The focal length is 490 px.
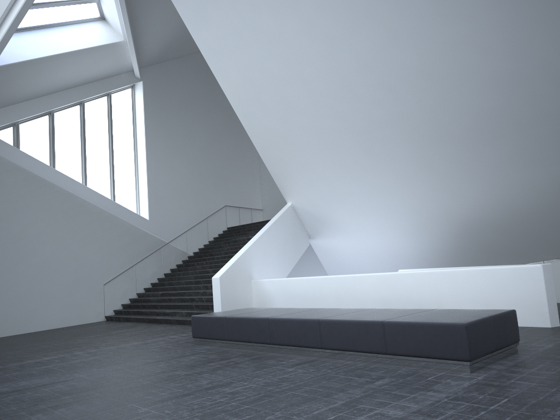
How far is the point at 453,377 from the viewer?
5532mm

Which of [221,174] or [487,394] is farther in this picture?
[221,174]

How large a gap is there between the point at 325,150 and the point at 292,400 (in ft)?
32.2

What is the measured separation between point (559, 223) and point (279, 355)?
293 inches

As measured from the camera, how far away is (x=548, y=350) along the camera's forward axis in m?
6.60

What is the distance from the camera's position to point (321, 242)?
19514 millimetres

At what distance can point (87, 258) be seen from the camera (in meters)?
17.2

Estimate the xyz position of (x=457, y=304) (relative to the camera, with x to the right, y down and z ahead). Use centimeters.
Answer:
(351, 187, 973)

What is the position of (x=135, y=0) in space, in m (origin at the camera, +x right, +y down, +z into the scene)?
(-4.65, -6.73, 15.77)

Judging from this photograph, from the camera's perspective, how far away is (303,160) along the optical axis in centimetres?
1525

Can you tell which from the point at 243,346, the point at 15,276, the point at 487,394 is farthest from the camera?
the point at 15,276

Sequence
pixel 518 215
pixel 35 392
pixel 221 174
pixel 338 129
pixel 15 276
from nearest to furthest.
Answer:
pixel 35 392
pixel 518 215
pixel 338 129
pixel 15 276
pixel 221 174

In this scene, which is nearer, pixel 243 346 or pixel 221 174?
pixel 243 346

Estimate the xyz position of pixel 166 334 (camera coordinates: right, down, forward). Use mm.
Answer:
(-2702, 2979, 11728)

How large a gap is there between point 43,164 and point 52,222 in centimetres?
193

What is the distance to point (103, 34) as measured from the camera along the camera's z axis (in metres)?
17.0

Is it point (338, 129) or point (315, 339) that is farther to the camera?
point (338, 129)

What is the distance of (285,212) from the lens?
1755cm

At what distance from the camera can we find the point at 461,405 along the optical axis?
4.50 m

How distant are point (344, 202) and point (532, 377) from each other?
425 inches

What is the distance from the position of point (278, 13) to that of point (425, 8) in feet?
11.2

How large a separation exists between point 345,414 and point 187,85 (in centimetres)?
2069

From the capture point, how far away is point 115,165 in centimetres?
1955
